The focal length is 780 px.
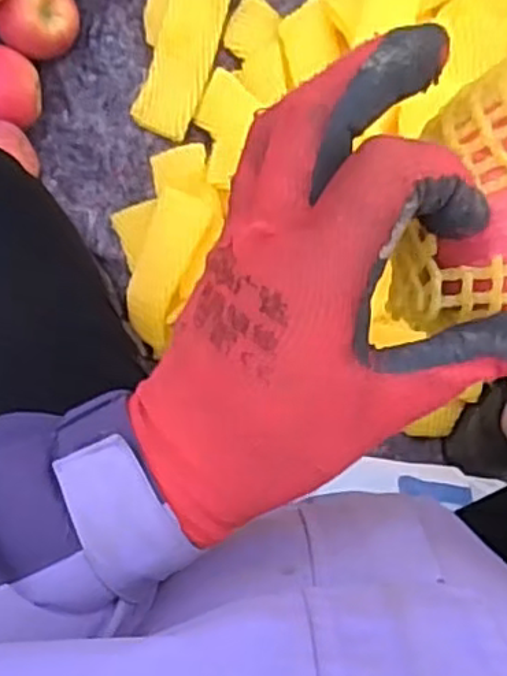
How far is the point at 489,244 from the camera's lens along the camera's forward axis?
11.08 inches

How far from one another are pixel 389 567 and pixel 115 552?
118mm

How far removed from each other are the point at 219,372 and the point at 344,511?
147 mm

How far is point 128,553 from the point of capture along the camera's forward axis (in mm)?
275

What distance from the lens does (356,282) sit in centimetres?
25.0

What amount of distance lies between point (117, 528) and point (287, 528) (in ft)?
0.37

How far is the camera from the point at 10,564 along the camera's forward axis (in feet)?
0.88

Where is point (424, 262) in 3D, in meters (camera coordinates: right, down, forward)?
(0.064, -0.026, 0.300)

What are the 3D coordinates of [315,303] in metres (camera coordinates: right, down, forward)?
(0.020, -0.009, 0.250)

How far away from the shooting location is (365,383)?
0.869 ft

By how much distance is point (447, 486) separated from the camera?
2.147 feet

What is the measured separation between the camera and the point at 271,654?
7.43 inches

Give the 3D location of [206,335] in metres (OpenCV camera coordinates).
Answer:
(-0.016, 0.001, 0.272)

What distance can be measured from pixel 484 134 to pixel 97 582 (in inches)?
8.18

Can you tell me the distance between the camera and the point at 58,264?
0.51 meters

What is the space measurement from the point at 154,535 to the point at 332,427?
76 mm

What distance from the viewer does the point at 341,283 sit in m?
0.25

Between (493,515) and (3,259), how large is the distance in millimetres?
370
